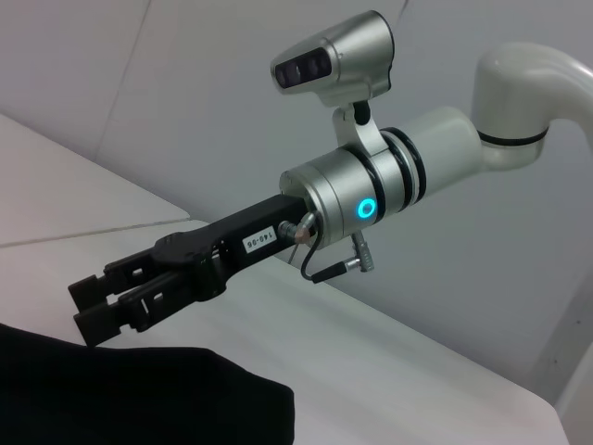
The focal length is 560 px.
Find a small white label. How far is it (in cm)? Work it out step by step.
Position in the image: (264, 236)
Edges: (245, 246), (274, 232)
Span in pixels = √((274 - 245)² + (246 - 232)²) = 32 px
Physical span ≈ 2.3 cm
Depth = focal length · physical span / span in pixels = 560 · 2.3 / 32 = 40.2 cm
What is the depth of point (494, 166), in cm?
48.2
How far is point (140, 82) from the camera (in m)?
0.947
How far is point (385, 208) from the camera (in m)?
0.428
